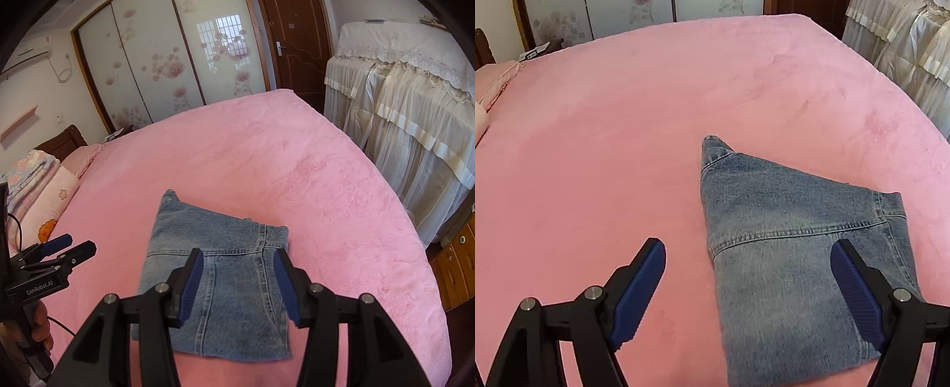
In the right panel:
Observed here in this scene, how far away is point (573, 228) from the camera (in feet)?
1.286

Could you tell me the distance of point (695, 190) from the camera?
0.419m

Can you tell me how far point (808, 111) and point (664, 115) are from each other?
334mm

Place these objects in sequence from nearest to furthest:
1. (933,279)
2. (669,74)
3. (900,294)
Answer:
(900,294) < (933,279) < (669,74)

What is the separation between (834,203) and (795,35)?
87.5 cm

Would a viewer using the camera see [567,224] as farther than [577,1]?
No

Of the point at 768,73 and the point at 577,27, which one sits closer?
the point at 768,73

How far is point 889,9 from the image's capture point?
2.869 ft

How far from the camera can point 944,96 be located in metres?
0.682

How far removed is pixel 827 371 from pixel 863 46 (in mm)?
1783

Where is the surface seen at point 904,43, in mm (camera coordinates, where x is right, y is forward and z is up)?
(972, 842, 768)

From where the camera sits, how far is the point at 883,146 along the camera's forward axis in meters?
0.437

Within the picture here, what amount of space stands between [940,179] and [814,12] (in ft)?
8.574

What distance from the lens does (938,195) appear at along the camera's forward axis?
0.344 m

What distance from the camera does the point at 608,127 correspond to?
0.558m

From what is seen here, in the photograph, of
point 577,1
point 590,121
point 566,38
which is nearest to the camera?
point 590,121

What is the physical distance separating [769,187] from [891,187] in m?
0.243

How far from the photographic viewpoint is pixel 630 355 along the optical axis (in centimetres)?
26.5

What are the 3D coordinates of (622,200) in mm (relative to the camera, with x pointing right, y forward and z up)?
(-155, 419, -14)

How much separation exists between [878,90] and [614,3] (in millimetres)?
1934

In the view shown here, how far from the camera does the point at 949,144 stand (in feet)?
2.454

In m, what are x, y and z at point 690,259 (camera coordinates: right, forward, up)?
(-0.033, 0.345, -0.092)

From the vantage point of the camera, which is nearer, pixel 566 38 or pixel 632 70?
pixel 632 70
